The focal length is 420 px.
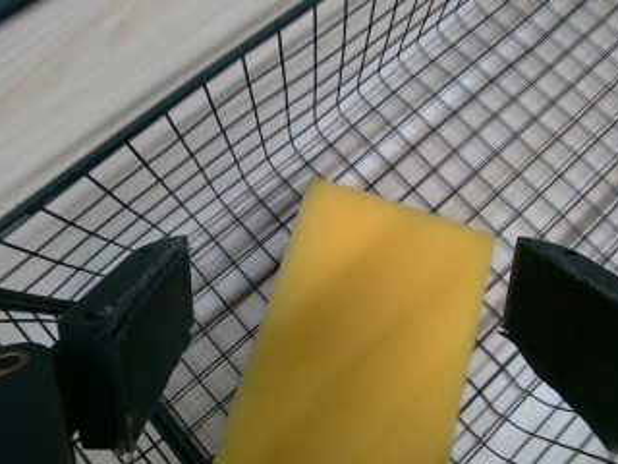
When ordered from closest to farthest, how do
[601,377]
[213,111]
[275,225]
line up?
1. [601,377]
2. [213,111]
3. [275,225]

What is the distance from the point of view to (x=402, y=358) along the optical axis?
5.22 inches

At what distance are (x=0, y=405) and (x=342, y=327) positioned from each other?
9.6 centimetres

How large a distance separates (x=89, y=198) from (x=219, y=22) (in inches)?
4.06

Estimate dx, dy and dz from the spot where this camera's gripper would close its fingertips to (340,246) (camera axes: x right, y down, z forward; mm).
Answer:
(0, -3, 28)

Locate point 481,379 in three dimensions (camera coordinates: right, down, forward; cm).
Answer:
(6.8, 5.8, 16.3)

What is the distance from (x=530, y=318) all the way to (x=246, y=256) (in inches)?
4.45

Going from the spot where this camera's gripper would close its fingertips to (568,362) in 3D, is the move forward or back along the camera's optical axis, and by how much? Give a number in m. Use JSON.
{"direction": "back", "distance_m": 0.037}

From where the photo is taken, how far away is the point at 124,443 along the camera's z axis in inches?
2.60

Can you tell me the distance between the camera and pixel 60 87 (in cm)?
19.3

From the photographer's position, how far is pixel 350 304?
0.14 m

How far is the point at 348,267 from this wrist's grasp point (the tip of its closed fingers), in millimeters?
27

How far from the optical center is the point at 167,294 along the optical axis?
0.08 m

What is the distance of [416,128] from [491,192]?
0.04 m

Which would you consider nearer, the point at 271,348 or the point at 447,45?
the point at 271,348

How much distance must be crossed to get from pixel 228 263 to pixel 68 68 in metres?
0.12

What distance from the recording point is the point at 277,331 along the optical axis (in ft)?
0.44

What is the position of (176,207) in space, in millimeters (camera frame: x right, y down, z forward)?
(-53, -10, 168)

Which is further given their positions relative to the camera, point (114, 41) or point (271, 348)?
point (114, 41)

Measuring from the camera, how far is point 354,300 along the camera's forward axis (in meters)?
0.14

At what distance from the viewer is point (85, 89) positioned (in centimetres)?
19.2

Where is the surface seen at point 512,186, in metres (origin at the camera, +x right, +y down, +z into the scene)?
(0.089, -0.020, 0.183)

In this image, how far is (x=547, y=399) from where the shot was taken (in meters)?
0.16

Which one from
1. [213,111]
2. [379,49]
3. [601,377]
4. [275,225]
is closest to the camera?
[601,377]

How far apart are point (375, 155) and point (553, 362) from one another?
0.12 metres

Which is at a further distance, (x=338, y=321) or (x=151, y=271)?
(x=338, y=321)

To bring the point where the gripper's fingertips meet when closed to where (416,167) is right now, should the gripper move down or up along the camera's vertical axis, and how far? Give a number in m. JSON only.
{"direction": "up", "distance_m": 0.036}
